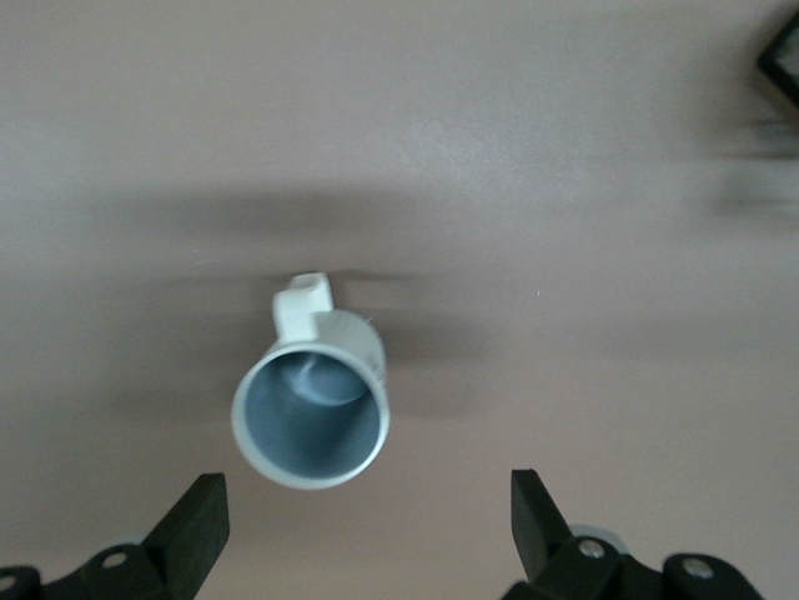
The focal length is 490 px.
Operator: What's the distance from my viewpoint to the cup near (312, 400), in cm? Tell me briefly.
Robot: Roughly 35.0 cm.
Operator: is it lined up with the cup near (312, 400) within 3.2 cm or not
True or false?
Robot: false
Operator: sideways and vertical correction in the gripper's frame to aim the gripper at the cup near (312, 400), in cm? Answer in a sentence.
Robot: Shift 5.3 cm left and 3.3 cm down.
